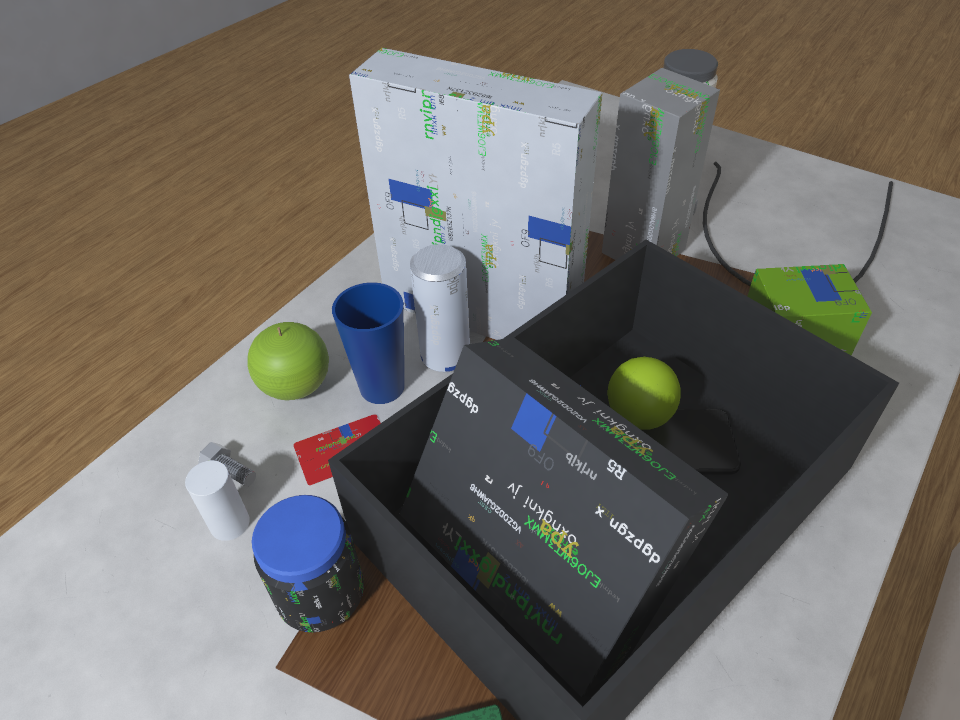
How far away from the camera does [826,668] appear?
59.2 centimetres

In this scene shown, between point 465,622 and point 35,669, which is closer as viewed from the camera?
point 465,622

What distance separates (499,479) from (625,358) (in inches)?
11.25

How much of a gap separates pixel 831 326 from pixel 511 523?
1.325 ft

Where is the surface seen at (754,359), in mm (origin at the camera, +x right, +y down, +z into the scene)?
(257, 0, 723)

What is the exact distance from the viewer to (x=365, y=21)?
2.933m

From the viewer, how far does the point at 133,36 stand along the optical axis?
105.40 inches

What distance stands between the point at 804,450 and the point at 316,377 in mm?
471

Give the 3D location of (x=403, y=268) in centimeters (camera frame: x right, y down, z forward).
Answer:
(-8.2, -9.7, 82.1)

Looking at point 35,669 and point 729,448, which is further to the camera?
point 729,448

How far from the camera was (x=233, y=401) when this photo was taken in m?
0.789

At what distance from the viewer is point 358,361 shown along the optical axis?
0.729 meters

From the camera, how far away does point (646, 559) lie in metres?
0.499

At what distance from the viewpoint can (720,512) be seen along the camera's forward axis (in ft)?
2.232

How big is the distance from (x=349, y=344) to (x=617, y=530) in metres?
0.319

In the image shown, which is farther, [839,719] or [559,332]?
[839,719]

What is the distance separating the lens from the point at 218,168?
7.475 feet
